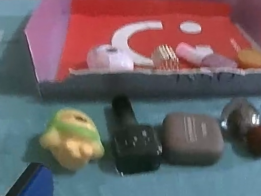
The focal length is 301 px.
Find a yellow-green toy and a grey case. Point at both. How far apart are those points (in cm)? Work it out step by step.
Yellow-green toy: at (71, 141), depth ≈ 19.5 cm
Grey case: at (193, 138), depth ≈ 22.9 cm
Gap in the image plane ≈ 8.5 cm
Depth gap = 22.9 - 19.5 = 3.4 cm
Total distance = √(gap in the image plane² + depth gap²) = √(8.5² + 3.4²) = 9.2 cm
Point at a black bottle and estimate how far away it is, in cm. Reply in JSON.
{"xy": [133, 143], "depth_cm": 21.5}
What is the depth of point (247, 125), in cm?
24.8
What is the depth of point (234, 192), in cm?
21.1
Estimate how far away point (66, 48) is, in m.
0.35
